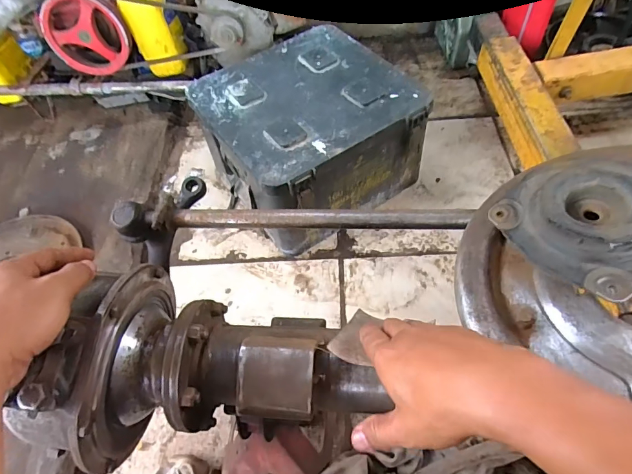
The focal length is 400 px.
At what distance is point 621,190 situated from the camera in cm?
32.7

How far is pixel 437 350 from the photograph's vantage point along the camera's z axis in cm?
25.4

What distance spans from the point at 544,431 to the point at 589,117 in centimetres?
97.3

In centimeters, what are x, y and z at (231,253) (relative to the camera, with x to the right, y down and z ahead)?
(-17.6, 3.4, 83.2)

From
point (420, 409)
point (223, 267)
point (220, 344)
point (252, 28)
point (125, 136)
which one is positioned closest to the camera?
point (420, 409)

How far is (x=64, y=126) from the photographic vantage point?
1.031 m

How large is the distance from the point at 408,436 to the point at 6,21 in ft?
3.552

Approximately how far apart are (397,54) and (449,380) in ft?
3.500

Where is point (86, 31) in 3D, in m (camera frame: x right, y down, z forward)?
(-0.492, -0.441, 0.858)

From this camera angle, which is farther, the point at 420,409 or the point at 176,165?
the point at 176,165

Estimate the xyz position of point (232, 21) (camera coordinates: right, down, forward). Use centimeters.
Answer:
(-17.9, -46.5, 86.2)

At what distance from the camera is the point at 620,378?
29.7 cm

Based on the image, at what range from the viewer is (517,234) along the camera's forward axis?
34.7 cm

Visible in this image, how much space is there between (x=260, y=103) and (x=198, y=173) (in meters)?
0.286

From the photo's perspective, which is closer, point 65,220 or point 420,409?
point 420,409

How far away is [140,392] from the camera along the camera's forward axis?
377 mm

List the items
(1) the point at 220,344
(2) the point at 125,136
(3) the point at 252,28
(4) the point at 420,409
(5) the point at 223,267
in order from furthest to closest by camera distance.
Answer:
1. (2) the point at 125,136
2. (3) the point at 252,28
3. (5) the point at 223,267
4. (1) the point at 220,344
5. (4) the point at 420,409

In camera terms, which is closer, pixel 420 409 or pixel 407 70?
pixel 420 409

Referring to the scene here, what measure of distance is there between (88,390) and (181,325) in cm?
8.6

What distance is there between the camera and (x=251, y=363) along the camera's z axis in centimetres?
33.8

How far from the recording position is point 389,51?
1116mm

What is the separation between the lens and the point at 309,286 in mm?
776

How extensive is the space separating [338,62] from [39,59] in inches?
31.25
